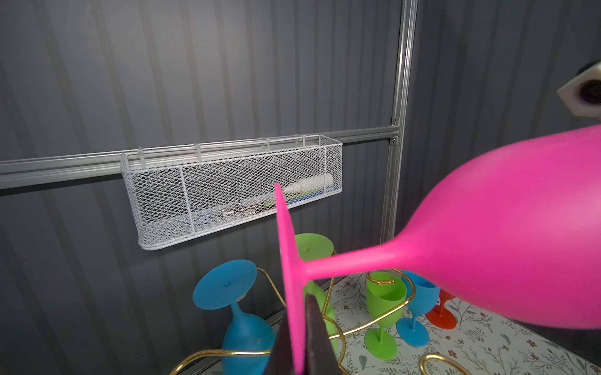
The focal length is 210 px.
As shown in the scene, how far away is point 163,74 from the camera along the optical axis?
355 mm

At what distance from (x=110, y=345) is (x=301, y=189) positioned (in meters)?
0.463

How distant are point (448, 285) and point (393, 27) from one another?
0.804 meters

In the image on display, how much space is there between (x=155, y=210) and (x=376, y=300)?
1.429ft

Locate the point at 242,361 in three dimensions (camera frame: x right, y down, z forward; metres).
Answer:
(-0.073, 0.204, 0.264)

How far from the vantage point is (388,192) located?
83.6 centimetres

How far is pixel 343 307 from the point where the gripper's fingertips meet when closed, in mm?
603

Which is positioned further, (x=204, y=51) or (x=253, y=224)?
(x=253, y=224)

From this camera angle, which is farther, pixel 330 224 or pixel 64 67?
pixel 330 224

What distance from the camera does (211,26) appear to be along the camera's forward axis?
1.240ft

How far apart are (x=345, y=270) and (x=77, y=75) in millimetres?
439

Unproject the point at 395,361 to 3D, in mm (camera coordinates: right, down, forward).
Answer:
(216, 369, 478)

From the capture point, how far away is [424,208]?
8.8 cm

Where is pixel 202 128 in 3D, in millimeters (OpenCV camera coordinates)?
(-189, -108, 408)

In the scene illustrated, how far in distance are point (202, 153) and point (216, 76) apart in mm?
140

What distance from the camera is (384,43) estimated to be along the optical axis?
2.136ft

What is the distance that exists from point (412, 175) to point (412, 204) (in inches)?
4.03

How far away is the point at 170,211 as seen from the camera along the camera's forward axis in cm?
29.2

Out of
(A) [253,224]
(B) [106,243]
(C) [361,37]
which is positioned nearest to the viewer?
(B) [106,243]

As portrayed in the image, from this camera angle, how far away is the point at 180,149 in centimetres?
37.2

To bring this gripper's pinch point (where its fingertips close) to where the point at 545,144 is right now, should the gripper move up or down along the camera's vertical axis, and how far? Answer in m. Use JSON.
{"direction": "up", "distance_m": 0.065}

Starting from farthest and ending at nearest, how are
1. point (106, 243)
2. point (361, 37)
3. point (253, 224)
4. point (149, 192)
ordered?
point (361, 37), point (253, 224), point (106, 243), point (149, 192)

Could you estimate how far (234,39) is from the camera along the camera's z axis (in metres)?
0.404

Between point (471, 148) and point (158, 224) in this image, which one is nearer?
point (158, 224)

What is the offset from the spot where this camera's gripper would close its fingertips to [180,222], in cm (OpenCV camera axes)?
(-17.2, -0.4, 20.7)

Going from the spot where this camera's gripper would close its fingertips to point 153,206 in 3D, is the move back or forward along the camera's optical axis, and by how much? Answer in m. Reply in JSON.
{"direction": "forward", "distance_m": 0.188}

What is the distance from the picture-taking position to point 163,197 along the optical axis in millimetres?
286
